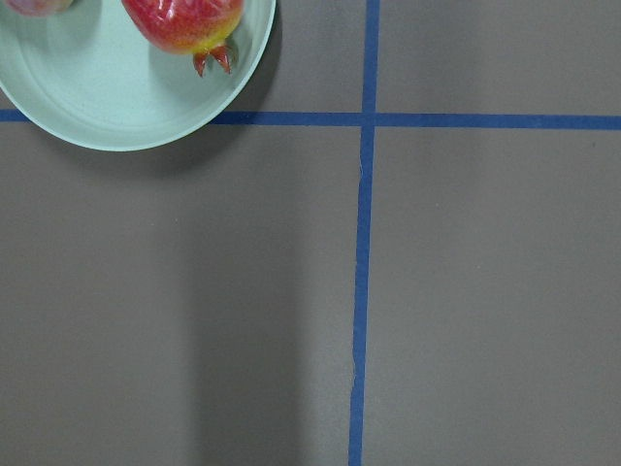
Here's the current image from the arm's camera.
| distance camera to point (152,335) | 0.36 m. |
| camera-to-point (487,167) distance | 0.33 m. |
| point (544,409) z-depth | 0.34 m. |
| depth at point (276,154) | 0.35 m. |
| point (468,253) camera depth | 0.34 m. |
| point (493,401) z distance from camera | 0.34 m. |
